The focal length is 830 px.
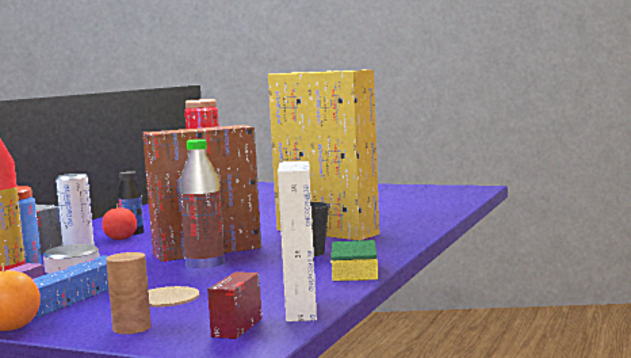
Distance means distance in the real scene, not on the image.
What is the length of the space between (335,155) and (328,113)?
74 millimetres

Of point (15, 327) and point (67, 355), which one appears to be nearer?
point (67, 355)

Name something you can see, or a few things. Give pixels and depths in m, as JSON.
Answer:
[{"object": "bottle", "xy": [132, 198], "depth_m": 1.578}, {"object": "box", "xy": [331, 144], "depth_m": 1.451}, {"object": "cylinder", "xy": [129, 292], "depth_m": 0.978}, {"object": "can", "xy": [68, 256], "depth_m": 1.276}]

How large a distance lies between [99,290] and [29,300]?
6.83 inches

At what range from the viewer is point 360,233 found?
1.440m

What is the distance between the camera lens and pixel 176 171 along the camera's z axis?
4.413 feet

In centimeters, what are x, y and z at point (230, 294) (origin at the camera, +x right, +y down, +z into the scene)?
(-9.7, 13.2, 94.0)

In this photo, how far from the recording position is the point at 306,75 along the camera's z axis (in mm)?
1465

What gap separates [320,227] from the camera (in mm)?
1329

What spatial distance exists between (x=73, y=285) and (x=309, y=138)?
20.56 inches

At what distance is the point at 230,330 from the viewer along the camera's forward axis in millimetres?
947

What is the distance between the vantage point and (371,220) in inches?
57.59

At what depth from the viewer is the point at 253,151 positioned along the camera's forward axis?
4.571 feet

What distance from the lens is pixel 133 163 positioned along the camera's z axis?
2.009 m

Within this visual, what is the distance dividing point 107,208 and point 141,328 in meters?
0.977

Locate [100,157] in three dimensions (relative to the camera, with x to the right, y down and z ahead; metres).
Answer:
(-0.491, -0.048, 1.898)
